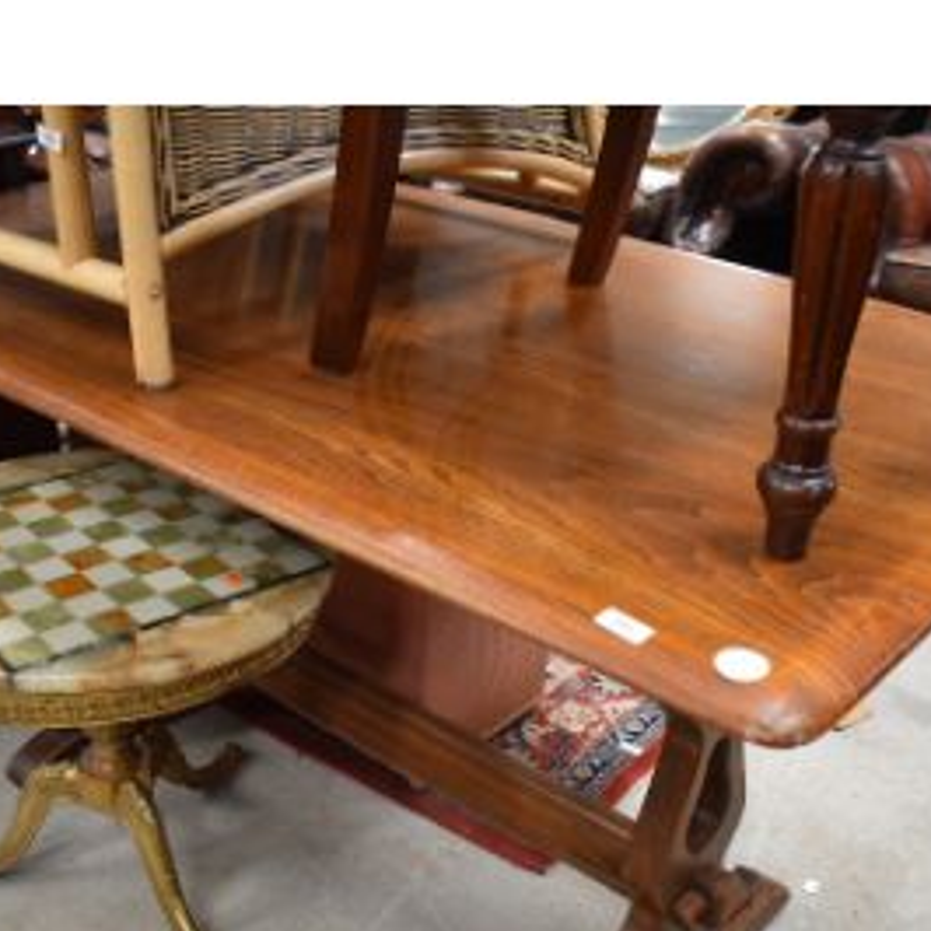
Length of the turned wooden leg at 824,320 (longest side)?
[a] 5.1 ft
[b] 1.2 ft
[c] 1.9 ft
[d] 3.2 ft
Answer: [b] 1.2 ft
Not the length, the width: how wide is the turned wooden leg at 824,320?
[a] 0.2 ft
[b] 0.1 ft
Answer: [a] 0.2 ft
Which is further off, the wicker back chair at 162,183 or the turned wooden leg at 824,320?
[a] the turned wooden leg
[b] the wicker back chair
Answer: [b] the wicker back chair
